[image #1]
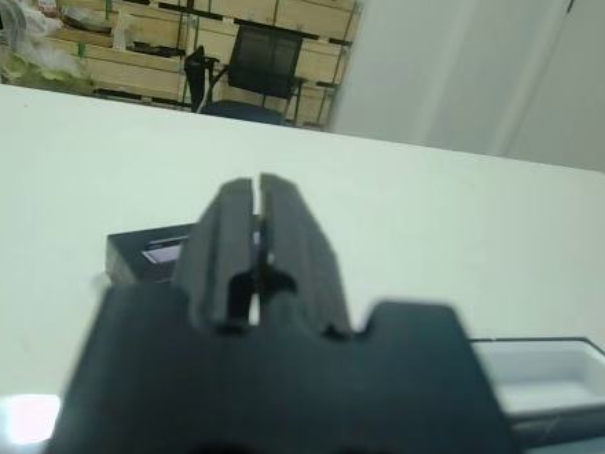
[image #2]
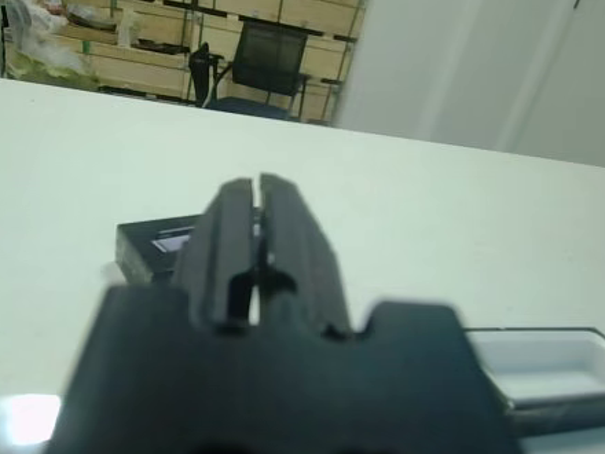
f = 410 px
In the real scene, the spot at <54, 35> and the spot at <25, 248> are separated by 2.4 metres, point to point.
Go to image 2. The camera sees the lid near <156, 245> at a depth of 0.2 metres.
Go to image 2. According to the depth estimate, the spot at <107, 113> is 0.5 metres from the camera.
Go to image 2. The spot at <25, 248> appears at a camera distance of 0.2 metres.
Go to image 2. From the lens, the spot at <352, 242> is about 0.3 metres away.
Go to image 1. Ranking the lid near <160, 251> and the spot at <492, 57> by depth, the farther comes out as the spot at <492, 57>.
